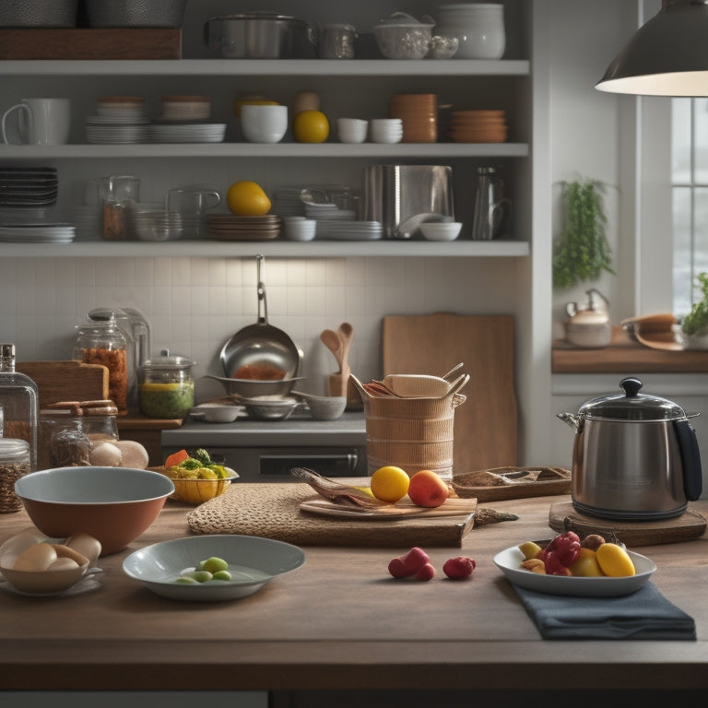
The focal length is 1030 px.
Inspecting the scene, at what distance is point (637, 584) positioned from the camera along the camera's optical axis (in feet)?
5.19

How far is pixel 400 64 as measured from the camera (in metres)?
3.74

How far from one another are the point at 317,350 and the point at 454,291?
61 cm

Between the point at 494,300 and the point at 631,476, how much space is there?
93.1 inches

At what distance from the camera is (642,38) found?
2057mm

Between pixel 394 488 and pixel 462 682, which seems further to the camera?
pixel 394 488

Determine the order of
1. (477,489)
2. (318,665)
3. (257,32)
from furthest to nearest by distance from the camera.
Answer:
(257,32) → (477,489) → (318,665)

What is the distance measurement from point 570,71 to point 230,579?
9.20 feet

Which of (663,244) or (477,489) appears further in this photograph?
(663,244)

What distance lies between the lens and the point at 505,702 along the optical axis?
5.11 feet

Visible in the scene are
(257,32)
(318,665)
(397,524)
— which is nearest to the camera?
(318,665)

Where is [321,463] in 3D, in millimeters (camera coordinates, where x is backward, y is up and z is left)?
(-3633, -384, 115)

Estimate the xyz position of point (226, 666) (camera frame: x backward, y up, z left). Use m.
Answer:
(-1.34, -0.41, 0.17)

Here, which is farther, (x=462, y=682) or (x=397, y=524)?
(x=397, y=524)

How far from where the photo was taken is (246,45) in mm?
3781

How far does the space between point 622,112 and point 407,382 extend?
197 centimetres

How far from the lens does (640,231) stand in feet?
13.0

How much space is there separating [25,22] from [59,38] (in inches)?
5.0

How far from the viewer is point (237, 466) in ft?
11.9

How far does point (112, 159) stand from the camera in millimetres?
4168

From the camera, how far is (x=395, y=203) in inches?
156

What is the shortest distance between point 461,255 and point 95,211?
143 centimetres

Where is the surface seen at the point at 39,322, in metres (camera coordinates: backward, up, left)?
(-4.21, 0.13, 1.28)
